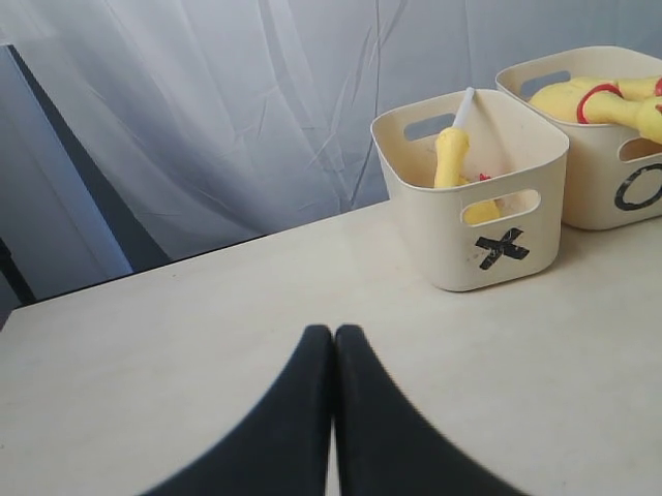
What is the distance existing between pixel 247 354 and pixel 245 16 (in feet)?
1.586

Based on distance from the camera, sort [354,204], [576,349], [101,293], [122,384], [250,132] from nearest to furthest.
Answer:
[576,349], [122,384], [101,293], [250,132], [354,204]

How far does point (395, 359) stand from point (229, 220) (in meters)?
0.601

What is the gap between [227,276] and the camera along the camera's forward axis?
705mm

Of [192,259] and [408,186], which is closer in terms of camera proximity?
[408,186]

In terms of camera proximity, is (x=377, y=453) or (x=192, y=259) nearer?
(x=377, y=453)

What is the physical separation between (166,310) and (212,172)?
1.053 feet

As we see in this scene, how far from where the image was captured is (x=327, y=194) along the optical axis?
93.9 cm

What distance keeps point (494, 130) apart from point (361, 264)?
10.01 inches

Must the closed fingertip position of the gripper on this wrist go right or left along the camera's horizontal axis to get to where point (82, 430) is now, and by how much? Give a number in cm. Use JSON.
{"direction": "left", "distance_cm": 25.6}

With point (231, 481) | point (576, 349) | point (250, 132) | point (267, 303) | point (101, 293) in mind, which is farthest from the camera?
point (250, 132)

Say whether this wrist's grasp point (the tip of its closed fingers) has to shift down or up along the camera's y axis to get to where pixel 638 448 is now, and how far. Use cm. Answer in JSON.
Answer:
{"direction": "down", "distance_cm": 13.9}

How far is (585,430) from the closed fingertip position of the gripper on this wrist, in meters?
0.382

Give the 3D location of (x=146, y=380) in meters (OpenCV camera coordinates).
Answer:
(-0.204, 0.173, 0.570)

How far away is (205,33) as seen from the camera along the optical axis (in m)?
0.756

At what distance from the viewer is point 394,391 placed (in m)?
0.088

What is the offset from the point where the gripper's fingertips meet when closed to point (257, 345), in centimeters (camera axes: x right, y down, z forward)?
(-8.4, 10.5, 45.8)

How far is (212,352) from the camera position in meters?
0.583

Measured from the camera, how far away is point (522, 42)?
83.0 cm

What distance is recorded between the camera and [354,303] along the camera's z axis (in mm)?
601

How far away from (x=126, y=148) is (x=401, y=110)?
20.03 inches

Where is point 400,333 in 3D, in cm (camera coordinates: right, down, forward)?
(7.6, 11.6, 54.4)

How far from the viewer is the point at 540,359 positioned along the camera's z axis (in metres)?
0.480

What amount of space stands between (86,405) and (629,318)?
0.565 metres

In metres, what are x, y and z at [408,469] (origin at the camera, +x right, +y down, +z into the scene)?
(0.010, 0.031, 0.064)

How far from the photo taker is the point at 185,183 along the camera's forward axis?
3.156ft

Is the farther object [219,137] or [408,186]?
[219,137]
